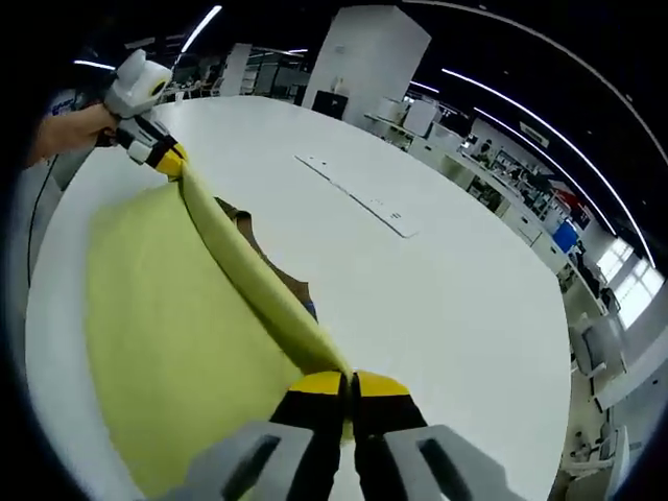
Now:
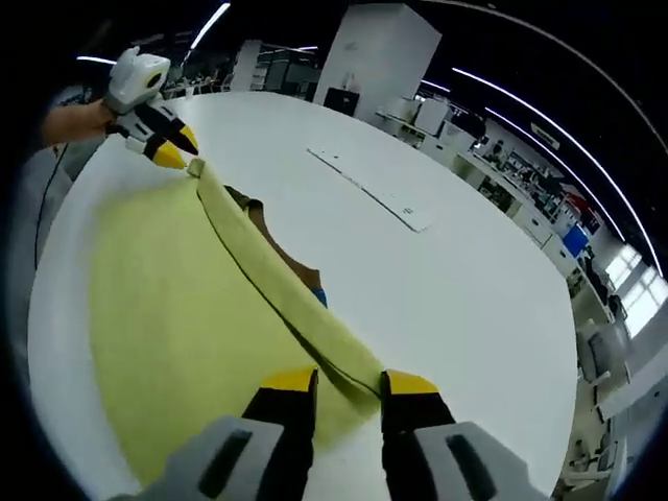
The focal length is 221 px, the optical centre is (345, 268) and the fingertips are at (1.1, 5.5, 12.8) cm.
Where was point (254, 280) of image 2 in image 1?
[243, 291]
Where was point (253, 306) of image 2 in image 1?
[242, 317]
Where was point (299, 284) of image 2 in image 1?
[289, 296]
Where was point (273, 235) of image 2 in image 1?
[262, 247]
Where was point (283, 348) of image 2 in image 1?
[272, 362]
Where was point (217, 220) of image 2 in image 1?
[207, 233]
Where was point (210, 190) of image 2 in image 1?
[200, 202]
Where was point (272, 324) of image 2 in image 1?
[261, 336]
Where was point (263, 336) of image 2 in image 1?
[252, 352]
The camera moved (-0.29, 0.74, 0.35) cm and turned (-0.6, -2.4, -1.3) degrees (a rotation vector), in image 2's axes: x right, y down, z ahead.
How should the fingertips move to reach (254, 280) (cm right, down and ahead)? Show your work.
Same point in image 1: (243, 291)
Lens distortion: small
Corrected for the turn = (243, 291) rotated by (0.6, 2.4, 1.3) degrees = (254, 286)
Shift in y = 286 - 280 = 6 px, too small to triangulate
Estimated depth: about 16.5 cm
Right of the camera: about -7.3 cm
Down from the camera: about 0.9 cm
Offset = (right, down, depth) - fingertips = (-7.3, 0.9, 16.5) - (1.1, 5.5, 12.8) = (-8.4, -4.6, 3.7) cm
Between the fingers? no
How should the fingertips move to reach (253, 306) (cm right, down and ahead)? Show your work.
Same point in image 1: (242, 317)
Lens distortion: small
Corrected for the turn = (242, 317) rotated by (0.6, 2.4, 1.3) degrees = (252, 312)
Shift in y = 312 - 306 = 6 px, too small to triangulate
Estimated depth: about 15.0 cm
Right of the camera: about -6.8 cm
Down from the camera: about 2.7 cm
Offset = (right, down, depth) - fingertips = (-6.8, 2.7, 15.0) - (1.1, 5.5, 12.8) = (-7.9, -2.8, 2.2) cm
Between the fingers? no
